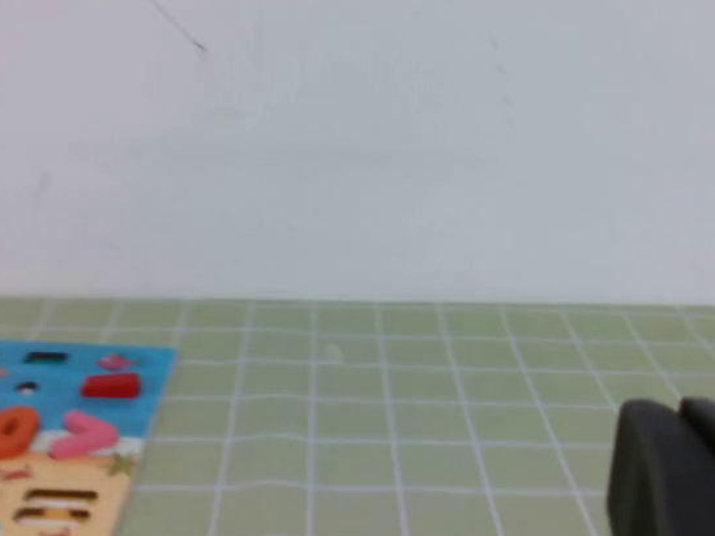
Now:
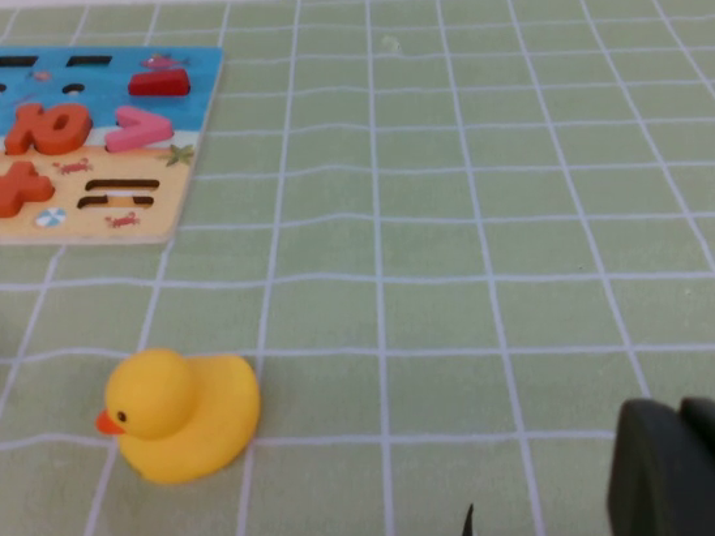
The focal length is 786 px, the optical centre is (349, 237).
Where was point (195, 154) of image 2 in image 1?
[136, 463]
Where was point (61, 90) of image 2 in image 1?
[15, 388]
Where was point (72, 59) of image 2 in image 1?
[30, 355]
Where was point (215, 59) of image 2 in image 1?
[167, 360]
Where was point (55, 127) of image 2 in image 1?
[4, 431]
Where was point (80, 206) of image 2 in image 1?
[16, 519]
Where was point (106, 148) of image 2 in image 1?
[50, 454]
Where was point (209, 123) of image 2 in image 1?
[154, 428]
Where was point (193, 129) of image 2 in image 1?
[138, 435]
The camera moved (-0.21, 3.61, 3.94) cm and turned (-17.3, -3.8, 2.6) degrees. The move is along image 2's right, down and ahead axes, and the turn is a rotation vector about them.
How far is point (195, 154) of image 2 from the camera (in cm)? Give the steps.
Same point in image 1: (136, 463)
Lens distortion: small
Without the rotation = (136, 463) rotated by (17.3, 3.8, -2.6) degrees = (203, 226)
Parallax in y = 226 - 154 = 72 px
Pixels from centre = 226 - 237 = -11 px
Depth = (focal length * move down - pixels from centre * move ahead) / parallax = (786 * 3.61 - (-11) * 3.94) / 72 = (2837.46 - (-43.34)) / 72 = 2880.8 / 72 = 40.0 cm
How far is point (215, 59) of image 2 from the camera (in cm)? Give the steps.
Same point in image 1: (167, 360)
Lens distortion: small
Without the rotation = (167, 360) rotated by (17.3, 3.8, -2.6) degrees = (222, 128)
Parallax in y = 128 - 59 = 69 px
Pixels from centre = 128 - 237 = -109 px
Depth = (focal length * move down - pixels from centre * move ahead) / parallax = (786 * 3.61 - (-109) * 3.94) / 69 = (2837.46 - (-429.46)) / 69 = 3266.92 / 69 = 47.3 cm
